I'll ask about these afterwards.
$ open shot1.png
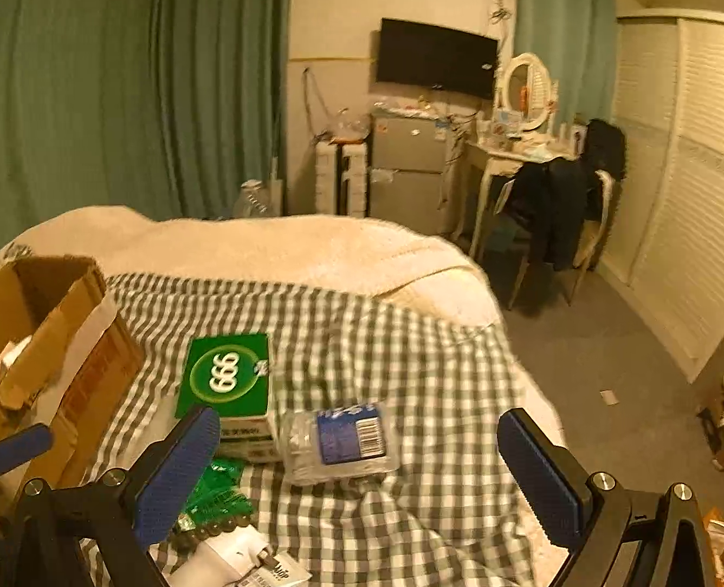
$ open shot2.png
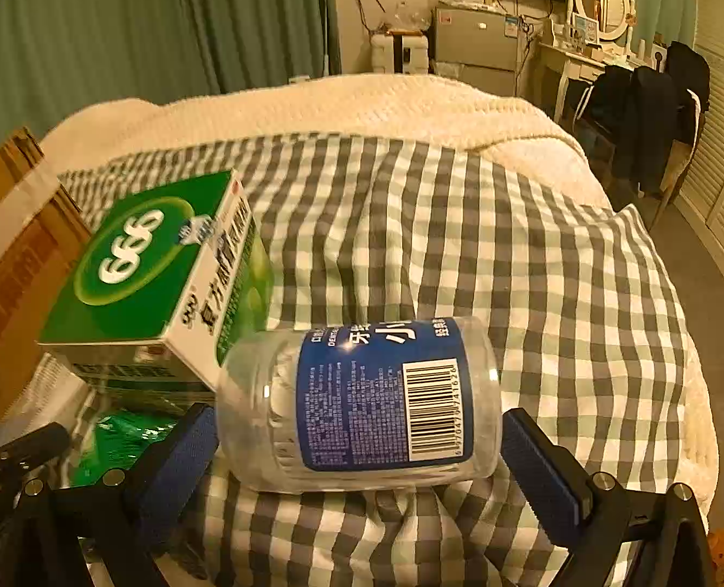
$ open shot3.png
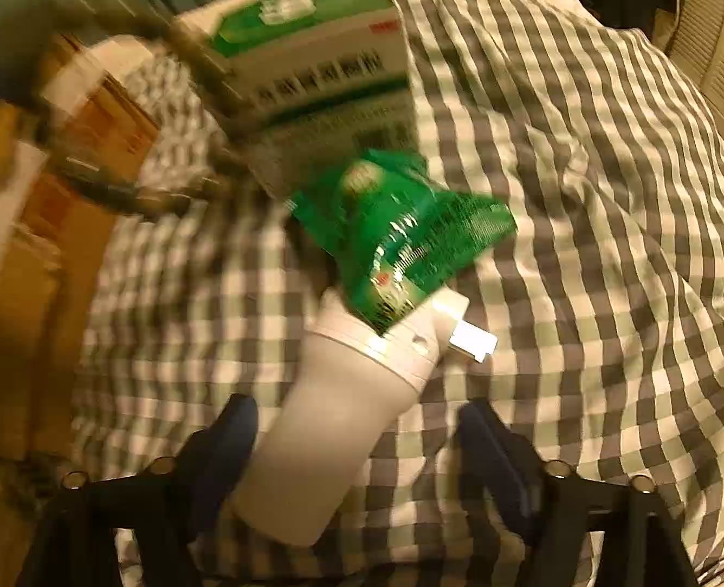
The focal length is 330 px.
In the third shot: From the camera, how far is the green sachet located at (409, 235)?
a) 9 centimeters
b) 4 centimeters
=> a) 9 centimeters
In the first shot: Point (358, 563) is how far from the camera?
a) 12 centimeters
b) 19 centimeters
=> b) 19 centimeters
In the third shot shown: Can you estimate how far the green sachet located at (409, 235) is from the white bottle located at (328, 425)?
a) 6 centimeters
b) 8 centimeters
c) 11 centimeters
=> a) 6 centimeters
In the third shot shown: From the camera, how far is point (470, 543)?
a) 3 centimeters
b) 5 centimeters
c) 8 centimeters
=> c) 8 centimeters
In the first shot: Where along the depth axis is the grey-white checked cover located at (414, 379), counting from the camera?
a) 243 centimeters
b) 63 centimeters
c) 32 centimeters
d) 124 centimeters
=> c) 32 centimeters
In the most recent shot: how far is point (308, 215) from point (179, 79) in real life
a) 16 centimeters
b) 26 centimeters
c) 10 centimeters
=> b) 26 centimeters
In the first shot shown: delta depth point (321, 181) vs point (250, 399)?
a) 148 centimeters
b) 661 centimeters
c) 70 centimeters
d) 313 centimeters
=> a) 148 centimeters
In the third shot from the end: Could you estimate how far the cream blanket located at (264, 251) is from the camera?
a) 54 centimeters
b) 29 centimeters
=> a) 54 centimeters
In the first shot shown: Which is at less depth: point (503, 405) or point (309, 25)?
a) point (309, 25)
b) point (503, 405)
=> b) point (503, 405)
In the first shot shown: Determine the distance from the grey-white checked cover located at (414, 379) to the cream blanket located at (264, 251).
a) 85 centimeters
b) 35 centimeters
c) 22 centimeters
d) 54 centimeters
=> b) 35 centimeters
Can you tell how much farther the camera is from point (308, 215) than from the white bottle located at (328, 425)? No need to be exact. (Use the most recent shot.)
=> 3 centimeters
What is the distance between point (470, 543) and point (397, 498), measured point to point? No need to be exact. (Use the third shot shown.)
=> 3 centimeters
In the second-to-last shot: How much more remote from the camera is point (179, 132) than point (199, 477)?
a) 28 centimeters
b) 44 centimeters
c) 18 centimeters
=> a) 28 centimeters
